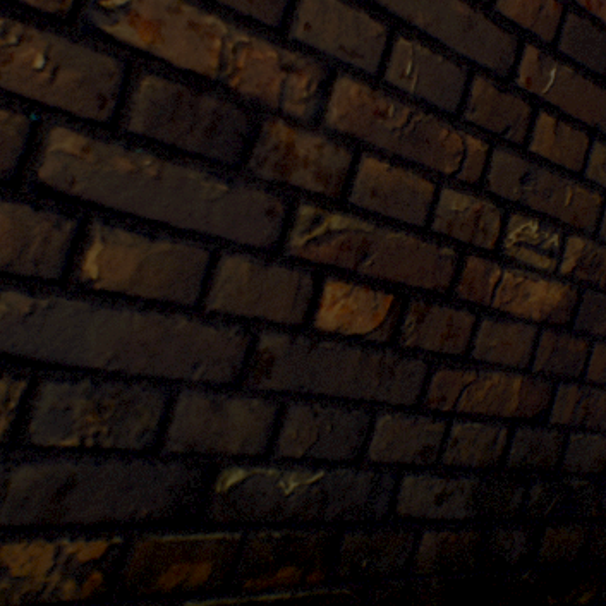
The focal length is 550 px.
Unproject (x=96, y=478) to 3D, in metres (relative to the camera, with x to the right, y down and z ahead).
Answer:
(-0.24, 0.20, 0.73)

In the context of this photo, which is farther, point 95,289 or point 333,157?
point 333,157

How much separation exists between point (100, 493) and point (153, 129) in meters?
0.44

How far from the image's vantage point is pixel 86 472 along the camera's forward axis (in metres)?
0.72

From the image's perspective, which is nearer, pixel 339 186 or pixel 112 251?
pixel 112 251

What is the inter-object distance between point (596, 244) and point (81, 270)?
894 millimetres

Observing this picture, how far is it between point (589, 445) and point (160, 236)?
95 centimetres

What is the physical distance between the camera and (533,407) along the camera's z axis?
40.6 inches

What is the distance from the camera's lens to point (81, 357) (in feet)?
2.25

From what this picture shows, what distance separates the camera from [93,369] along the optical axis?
694mm

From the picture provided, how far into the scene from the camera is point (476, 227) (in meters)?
0.88

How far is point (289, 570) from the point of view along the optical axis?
883 mm

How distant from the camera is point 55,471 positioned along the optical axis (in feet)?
2.32

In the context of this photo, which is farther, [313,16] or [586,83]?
[586,83]

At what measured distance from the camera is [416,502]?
959mm

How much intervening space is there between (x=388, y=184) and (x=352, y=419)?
0.36 m

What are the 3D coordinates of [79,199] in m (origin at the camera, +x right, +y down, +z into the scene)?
(-0.25, -0.12, 0.64)

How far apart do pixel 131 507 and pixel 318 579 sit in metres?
0.32

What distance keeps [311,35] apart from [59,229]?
0.39m

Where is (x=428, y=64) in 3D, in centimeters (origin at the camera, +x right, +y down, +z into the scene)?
(19, -36, 77)

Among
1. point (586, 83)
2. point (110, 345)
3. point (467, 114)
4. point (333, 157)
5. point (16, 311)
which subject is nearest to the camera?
point (16, 311)

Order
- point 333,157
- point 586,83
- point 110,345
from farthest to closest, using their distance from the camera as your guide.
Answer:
point 586,83, point 333,157, point 110,345

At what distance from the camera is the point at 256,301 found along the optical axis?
755 mm
